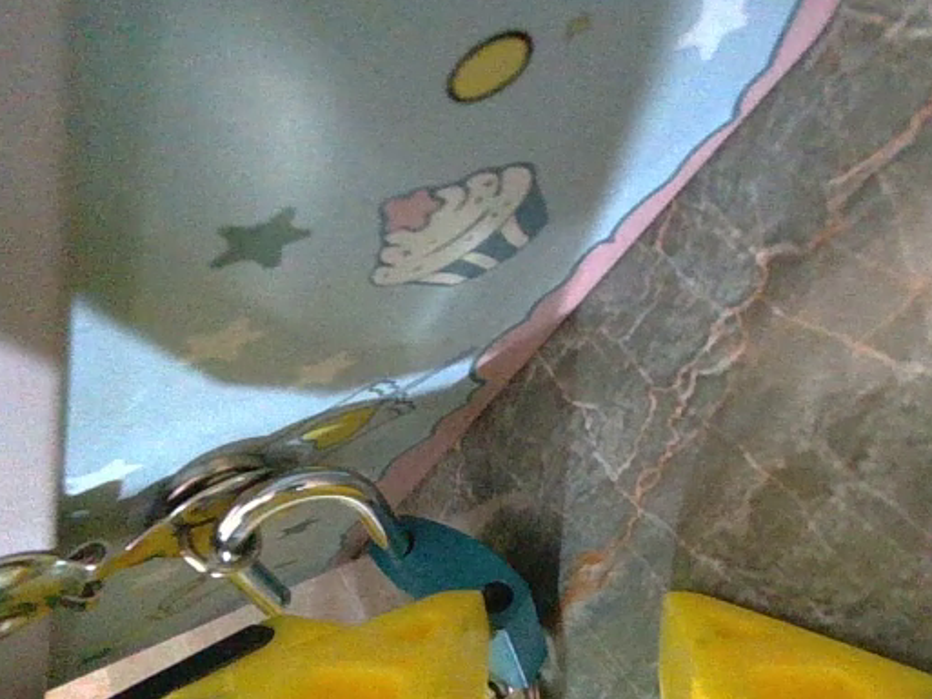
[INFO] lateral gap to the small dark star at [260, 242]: 0.025 m to the left
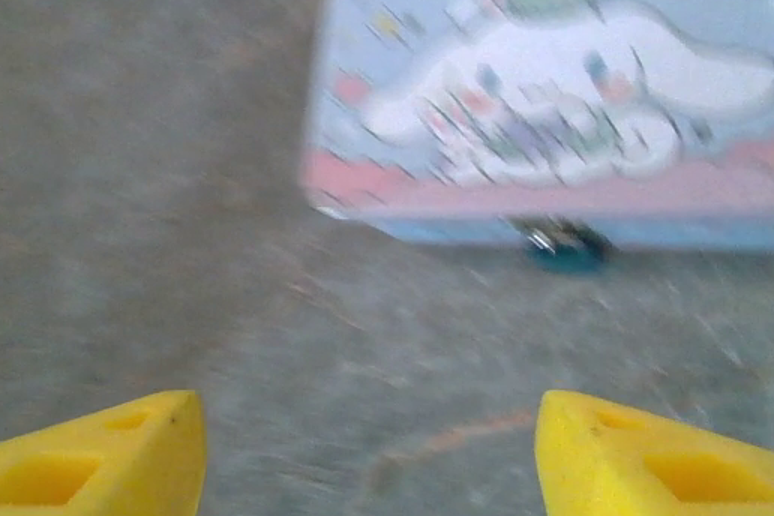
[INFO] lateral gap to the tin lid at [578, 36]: 0.067 m to the right
